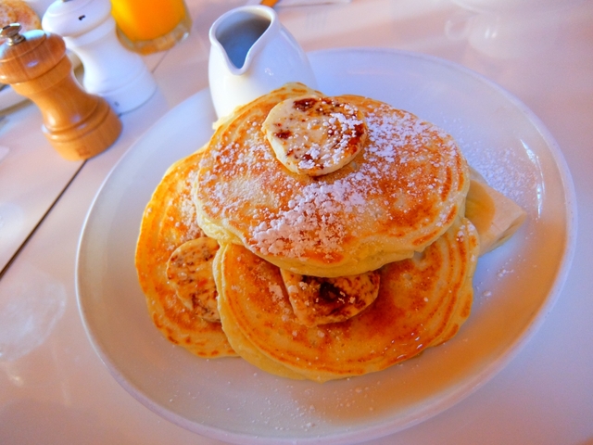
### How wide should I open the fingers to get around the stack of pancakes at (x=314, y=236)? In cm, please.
It's about 19.0 cm across.

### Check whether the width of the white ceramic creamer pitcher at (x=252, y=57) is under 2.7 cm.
nope

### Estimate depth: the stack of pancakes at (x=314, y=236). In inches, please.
9.7 in or so.

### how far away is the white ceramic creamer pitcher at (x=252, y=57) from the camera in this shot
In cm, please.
It's about 31.4 cm away.

